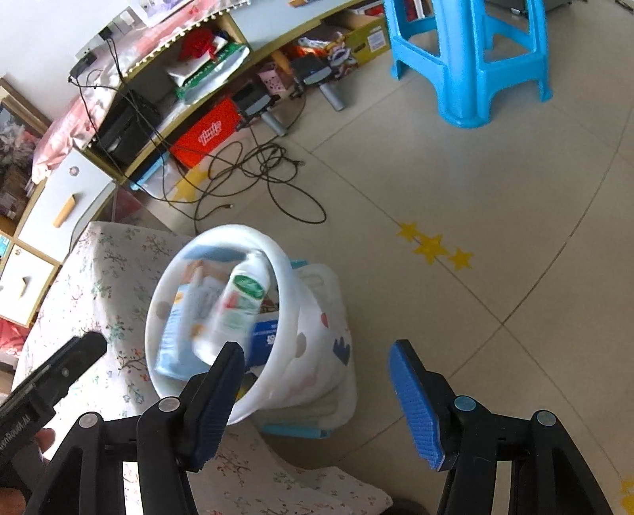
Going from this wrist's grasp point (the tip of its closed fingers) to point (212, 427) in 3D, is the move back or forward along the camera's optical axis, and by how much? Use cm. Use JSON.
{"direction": "back", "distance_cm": 6.1}

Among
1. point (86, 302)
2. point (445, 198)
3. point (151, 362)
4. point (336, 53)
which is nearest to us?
point (151, 362)

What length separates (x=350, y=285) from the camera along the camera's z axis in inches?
20.24

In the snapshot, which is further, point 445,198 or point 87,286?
point 445,198

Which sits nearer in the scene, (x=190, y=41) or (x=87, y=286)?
(x=87, y=286)

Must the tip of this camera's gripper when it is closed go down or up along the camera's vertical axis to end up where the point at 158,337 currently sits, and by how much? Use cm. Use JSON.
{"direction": "down", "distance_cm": 4.5}

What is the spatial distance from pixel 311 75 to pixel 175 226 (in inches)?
23.29

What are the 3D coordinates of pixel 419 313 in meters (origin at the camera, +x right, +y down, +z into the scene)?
(0.176, 0.083, 0.449)

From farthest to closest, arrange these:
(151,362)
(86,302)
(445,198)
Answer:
(445,198) > (86,302) > (151,362)

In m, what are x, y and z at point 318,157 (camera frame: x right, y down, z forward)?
(0.005, -0.268, 0.658)

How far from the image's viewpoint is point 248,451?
10.56 inches

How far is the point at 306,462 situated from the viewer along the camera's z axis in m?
0.417

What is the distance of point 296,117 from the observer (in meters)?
0.749

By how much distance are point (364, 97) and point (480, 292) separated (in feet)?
1.995

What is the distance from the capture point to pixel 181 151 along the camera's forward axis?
779 millimetres

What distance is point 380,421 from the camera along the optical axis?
0.406 m

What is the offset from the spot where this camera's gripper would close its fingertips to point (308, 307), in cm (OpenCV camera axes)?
(-0.8, 0.0, 10.8)

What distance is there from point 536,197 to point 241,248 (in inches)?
21.78

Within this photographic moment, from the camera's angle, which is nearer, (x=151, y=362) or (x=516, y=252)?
(x=151, y=362)

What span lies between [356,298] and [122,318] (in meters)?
0.385

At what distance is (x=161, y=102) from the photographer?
66.8 centimetres

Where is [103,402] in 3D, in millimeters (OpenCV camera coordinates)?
(-273, 176, 245)

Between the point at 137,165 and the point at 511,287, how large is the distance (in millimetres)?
975

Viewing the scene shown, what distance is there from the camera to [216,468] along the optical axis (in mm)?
206

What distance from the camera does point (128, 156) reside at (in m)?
0.650

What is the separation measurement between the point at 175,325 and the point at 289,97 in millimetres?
820

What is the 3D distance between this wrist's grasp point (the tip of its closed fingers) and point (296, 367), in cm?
11.9
